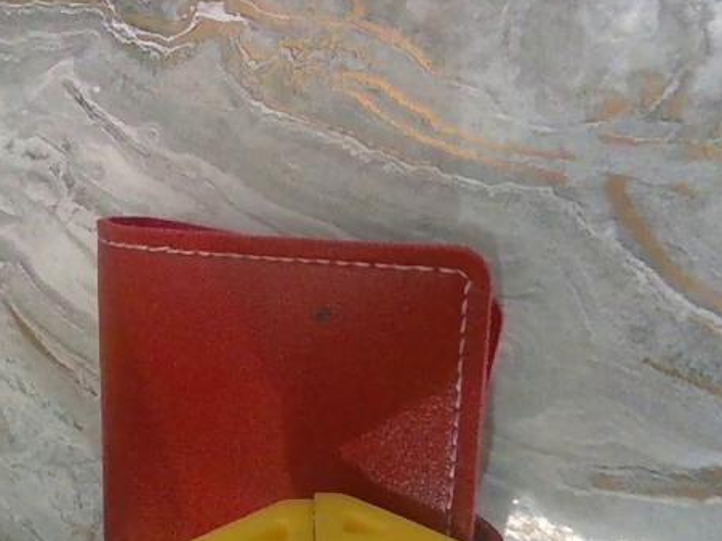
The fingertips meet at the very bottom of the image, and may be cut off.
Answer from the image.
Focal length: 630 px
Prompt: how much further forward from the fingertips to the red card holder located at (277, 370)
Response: Approx. 2.1 cm

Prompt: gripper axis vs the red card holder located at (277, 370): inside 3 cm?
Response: Yes

